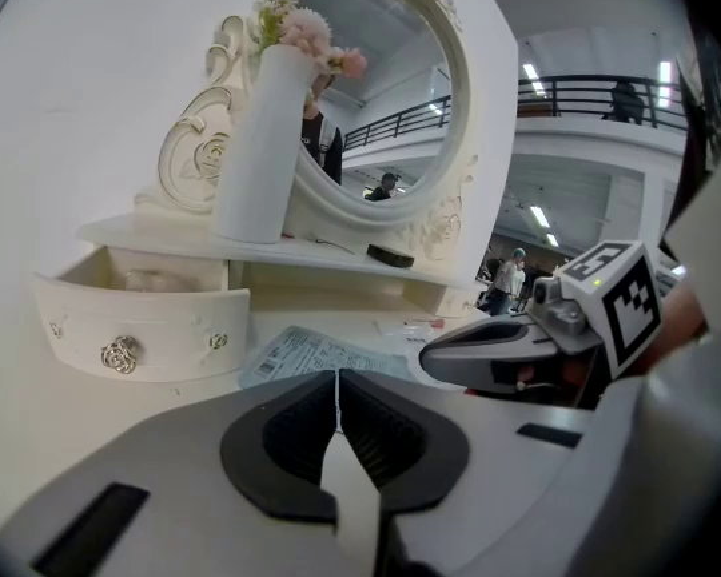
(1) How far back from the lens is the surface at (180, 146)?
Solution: ~6.7 in.
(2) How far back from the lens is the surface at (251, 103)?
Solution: ~5.8 in.
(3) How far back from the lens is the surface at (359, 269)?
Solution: ~10.9 in.
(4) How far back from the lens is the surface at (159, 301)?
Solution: ~3.5 in.
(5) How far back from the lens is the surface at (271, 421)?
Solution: ~2.4 in.
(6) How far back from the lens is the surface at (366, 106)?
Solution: ~165.3 in.
